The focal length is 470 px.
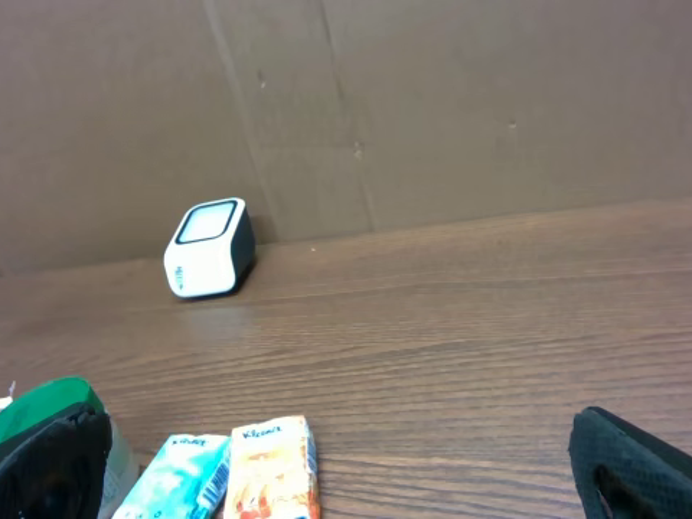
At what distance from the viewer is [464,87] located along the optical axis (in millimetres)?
537

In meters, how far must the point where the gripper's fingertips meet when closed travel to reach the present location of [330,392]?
0.293

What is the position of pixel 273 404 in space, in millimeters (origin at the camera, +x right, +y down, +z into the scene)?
(-59, 118, 382)

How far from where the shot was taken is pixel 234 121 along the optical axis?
0.632 metres

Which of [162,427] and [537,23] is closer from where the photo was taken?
[162,427]

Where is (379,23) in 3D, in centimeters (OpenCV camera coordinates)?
(3.9, -26.8, 52.8)

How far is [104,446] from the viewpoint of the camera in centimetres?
9.1

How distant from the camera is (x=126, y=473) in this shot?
12.72 inches

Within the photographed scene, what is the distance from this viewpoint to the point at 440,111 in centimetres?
55.8

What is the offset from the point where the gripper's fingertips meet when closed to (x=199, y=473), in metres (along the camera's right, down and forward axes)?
(-0.094, 0.102, 0.204)

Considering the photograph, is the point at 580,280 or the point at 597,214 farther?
the point at 597,214

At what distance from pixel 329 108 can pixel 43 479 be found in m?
0.566

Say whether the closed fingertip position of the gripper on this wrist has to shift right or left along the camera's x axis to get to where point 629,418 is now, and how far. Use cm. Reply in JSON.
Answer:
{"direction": "right", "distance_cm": 17.7}

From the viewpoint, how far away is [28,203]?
0.814 m

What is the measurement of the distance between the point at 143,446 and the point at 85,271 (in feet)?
1.685

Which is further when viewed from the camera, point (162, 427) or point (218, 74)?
point (218, 74)

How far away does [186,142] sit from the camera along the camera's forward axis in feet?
2.188

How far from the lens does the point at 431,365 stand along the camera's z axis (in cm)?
37.8

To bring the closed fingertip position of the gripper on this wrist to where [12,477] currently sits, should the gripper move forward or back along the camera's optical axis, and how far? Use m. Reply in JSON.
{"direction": "back", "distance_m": 0.029}

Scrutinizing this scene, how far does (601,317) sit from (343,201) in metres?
0.365

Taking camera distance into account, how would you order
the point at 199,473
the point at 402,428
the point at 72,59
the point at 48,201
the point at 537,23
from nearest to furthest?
the point at 199,473 → the point at 402,428 → the point at 537,23 → the point at 72,59 → the point at 48,201

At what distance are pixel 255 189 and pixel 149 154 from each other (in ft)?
0.568

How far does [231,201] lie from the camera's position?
63.0 cm

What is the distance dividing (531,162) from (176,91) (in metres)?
0.472

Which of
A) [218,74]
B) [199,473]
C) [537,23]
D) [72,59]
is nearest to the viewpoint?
[199,473]

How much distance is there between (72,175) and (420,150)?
56.2 centimetres

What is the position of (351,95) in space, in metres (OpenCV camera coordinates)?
(0.007, -0.202, 0.576)
